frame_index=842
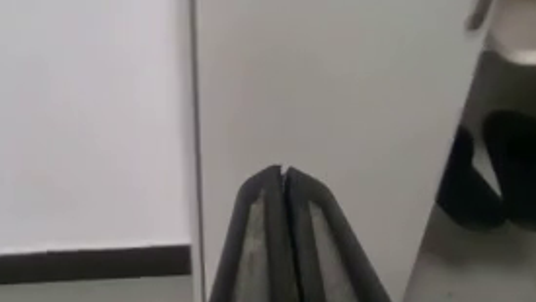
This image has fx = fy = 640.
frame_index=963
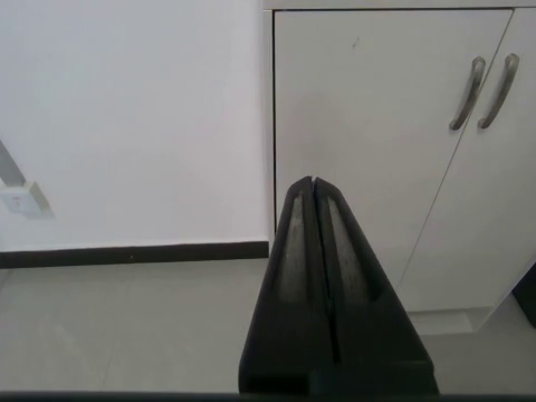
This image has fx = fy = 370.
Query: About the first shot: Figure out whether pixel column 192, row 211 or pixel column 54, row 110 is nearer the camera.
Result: Pixel column 192, row 211
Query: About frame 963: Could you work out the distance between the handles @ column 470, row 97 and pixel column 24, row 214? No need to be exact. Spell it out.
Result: Ninety-six centimetres
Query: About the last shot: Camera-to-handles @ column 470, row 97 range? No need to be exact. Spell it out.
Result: Forty centimetres
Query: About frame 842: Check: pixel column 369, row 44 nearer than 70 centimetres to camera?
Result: Yes
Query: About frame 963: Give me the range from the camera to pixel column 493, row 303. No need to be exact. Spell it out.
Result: Seventy-five centimetres
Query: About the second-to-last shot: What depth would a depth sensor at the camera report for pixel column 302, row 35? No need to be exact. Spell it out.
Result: Fifty centimetres
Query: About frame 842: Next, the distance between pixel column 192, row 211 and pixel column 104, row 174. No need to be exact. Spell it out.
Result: Thirty-six centimetres
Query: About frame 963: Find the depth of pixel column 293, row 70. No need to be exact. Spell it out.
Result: Thirty-seven centimetres
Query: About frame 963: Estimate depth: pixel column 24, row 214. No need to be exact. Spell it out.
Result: Eighty-nine centimetres
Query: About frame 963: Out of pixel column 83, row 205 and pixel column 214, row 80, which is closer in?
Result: Pixel column 214, row 80
